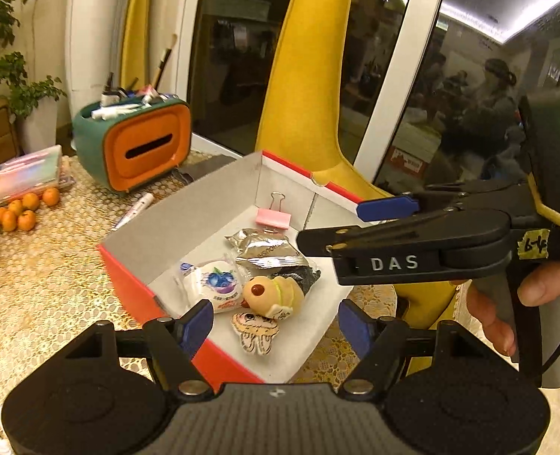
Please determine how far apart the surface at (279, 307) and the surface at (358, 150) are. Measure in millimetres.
Around 950 millimetres, point to point.

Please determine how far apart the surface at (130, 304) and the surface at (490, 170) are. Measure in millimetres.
Around 1342 millimetres, point to point.

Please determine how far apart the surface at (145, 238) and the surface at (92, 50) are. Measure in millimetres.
Around 1470 millimetres, point to point.

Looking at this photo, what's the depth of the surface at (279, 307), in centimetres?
Close to 28.8 centimetres.

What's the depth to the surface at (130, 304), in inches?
10.2 inches or so.

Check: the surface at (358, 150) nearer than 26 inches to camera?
no

